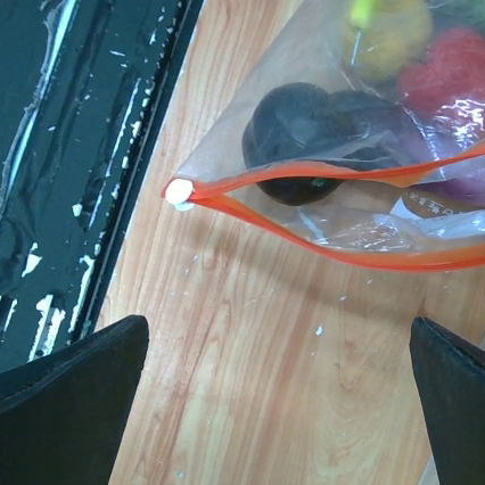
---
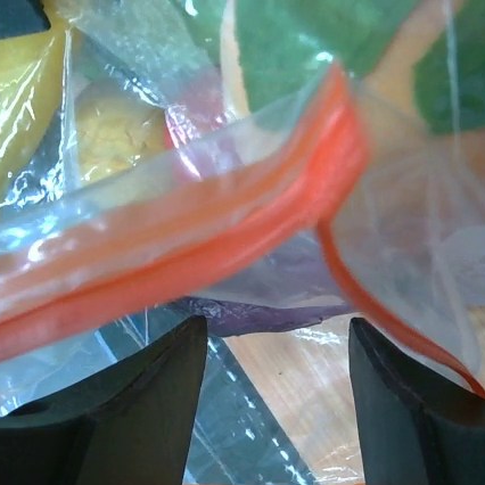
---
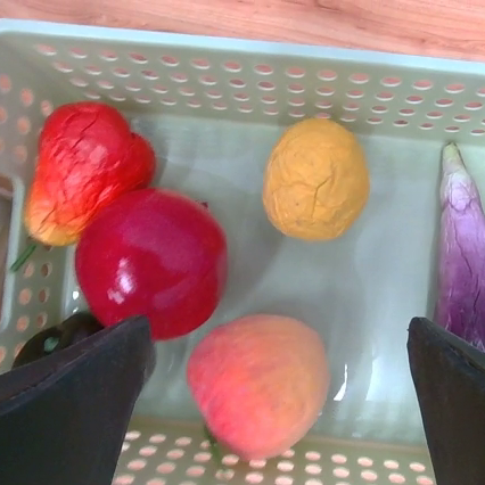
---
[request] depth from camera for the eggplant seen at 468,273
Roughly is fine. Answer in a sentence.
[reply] Along the camera's viewing axis, the eggplant seen at 468,273 is 24 cm out.
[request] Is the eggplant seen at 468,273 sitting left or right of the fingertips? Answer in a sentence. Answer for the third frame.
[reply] With respect to the fingers, the eggplant seen at 468,273 is located on the right.
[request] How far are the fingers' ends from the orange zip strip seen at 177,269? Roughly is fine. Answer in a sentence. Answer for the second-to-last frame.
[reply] The gap between the jaw tips and the orange zip strip seen at 177,269 is about 6 cm.
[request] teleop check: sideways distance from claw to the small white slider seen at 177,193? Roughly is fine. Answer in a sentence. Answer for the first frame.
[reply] To line the gripper up with the small white slider seen at 177,193, it needs to move 5 cm left.
